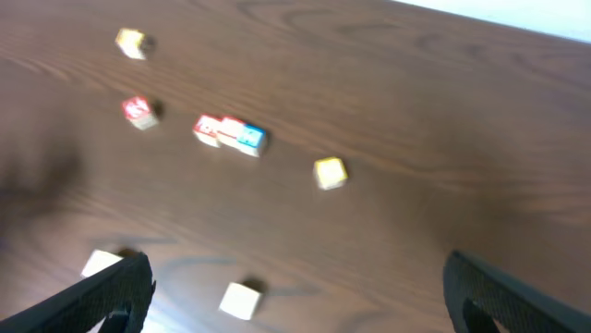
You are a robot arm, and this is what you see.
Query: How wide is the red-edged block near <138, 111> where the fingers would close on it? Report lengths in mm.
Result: About 36 millimetres.
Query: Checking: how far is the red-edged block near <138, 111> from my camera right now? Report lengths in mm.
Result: About 434 millimetres.
